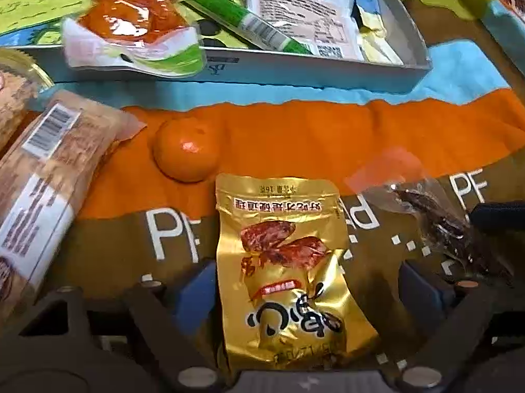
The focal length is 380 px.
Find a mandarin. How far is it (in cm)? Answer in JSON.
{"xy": [186, 151], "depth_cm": 17.3}
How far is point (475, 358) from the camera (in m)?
0.065
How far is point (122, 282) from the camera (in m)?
0.128
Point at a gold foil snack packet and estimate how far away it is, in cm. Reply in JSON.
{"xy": [292, 269], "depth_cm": 14.8}
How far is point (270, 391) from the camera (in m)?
0.056
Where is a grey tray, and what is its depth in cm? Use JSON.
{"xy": [255, 68], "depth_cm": 22.7}
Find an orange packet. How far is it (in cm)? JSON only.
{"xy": [137, 11], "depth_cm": 17.6}
